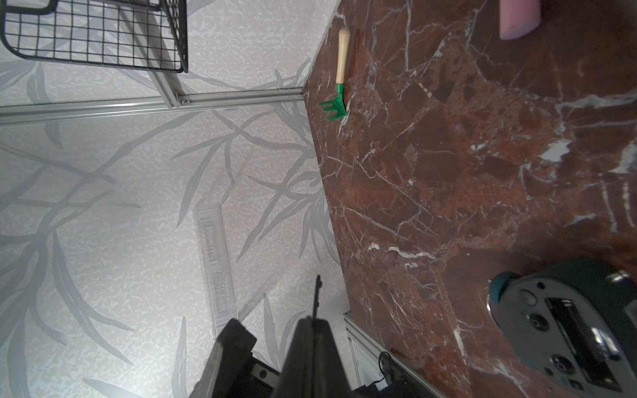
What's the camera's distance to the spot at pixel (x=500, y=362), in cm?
27.7 cm.
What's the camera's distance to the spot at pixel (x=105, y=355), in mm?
589 mm.
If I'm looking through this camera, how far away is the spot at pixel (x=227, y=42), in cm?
52.3 cm.
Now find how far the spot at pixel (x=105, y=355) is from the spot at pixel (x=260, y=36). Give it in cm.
85.6 cm.
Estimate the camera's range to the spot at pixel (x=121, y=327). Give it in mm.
602 mm.
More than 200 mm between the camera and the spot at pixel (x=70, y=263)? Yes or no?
Yes.
